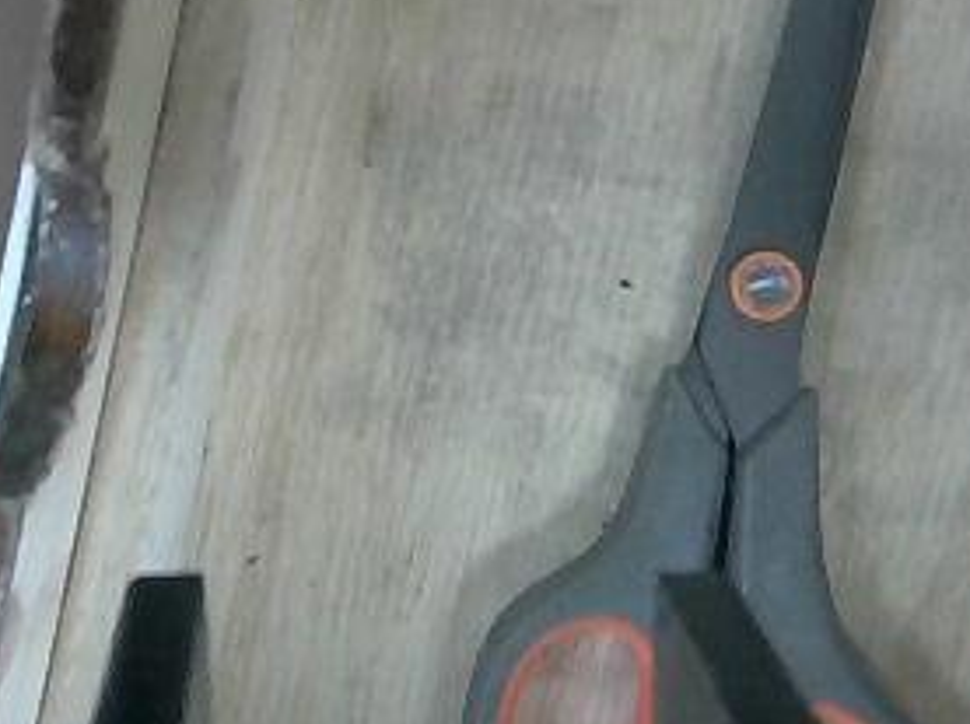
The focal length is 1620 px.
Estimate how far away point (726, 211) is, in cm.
24.6
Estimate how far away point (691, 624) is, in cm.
13.3
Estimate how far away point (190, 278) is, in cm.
21.9
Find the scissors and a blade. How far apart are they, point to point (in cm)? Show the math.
Scissors: at (719, 494), depth ≈ 24.0 cm
Blade: at (758, 302), depth ≈ 24.0 cm
Offset in the image plane ≈ 2.9 cm
Depth offset = 24.0 - 24.0 = 0.0 cm
Total distance = √(offset in the image plane² + depth offset²) = √(2.9² + 0.0²) = 2.9 cm
